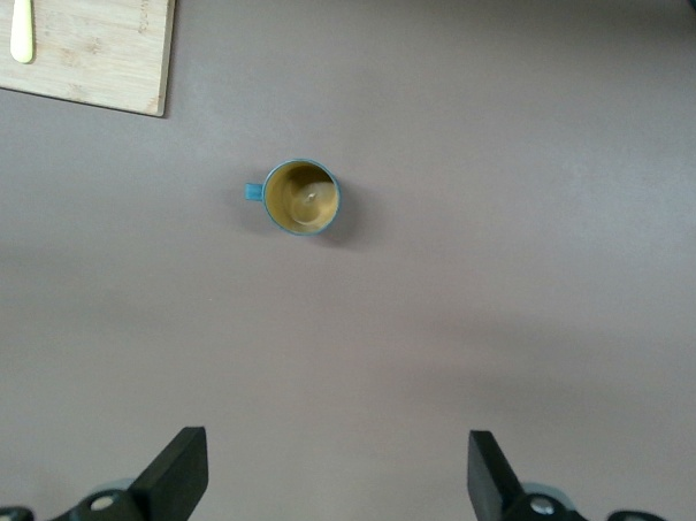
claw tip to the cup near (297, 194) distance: 441 mm
